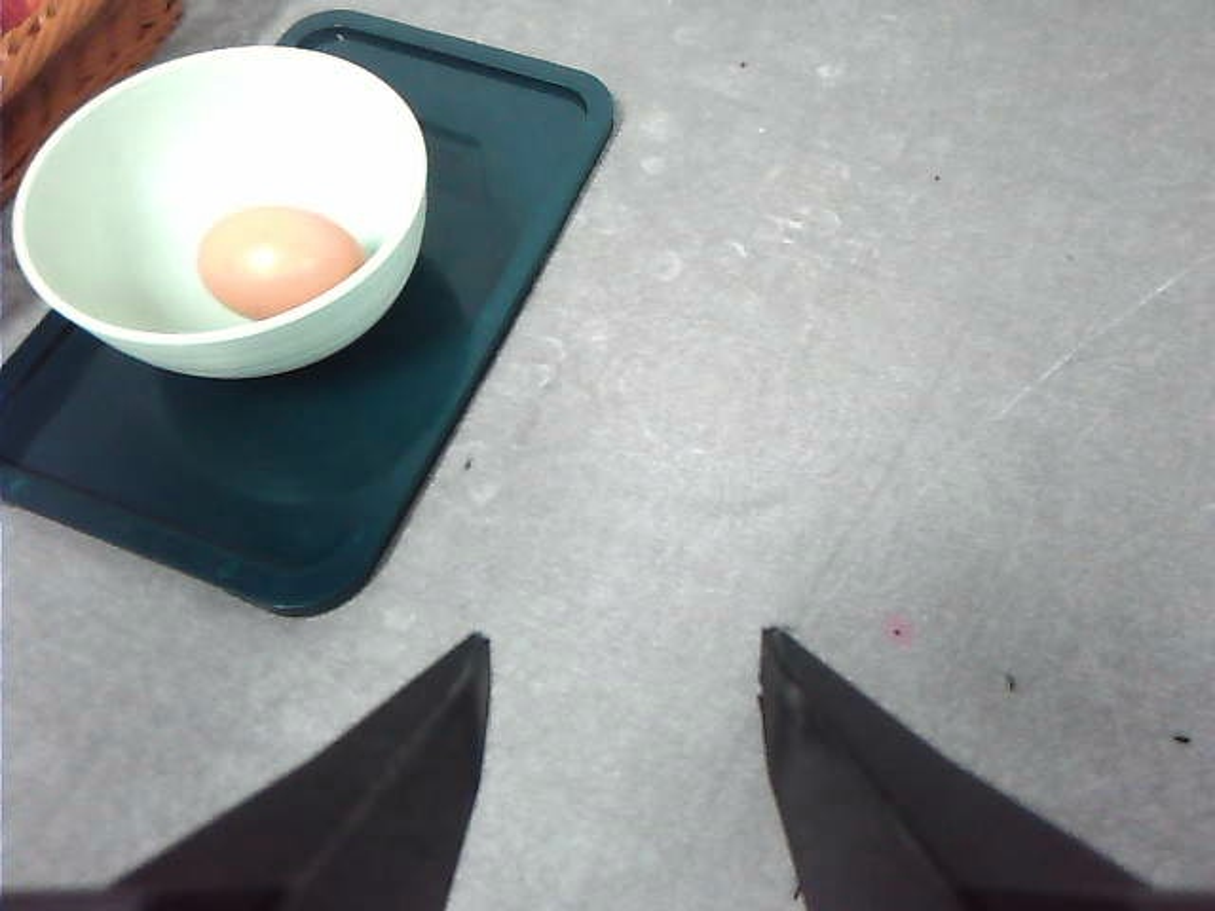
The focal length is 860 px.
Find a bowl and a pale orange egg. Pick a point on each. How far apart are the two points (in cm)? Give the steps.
Bowl: at (213, 133), depth ~ 32.8 cm
Pale orange egg: at (268, 257), depth ~ 30.7 cm
Offset across the image ~ 5.9 cm
Depth offset = 32.8 - 30.7 = 2.1 cm
Straight-line distance = sqrt(offset across the image**2 + depth offset**2) = sqrt(5.9**2 + 2.1**2) = 6.3 cm
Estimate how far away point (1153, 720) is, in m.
0.271
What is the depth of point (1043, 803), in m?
0.260
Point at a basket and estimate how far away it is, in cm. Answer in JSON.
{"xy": [78, 46], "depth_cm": 34.5}
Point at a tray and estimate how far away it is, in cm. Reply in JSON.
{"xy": [272, 488], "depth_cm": 30.1}
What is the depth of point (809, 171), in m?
0.378
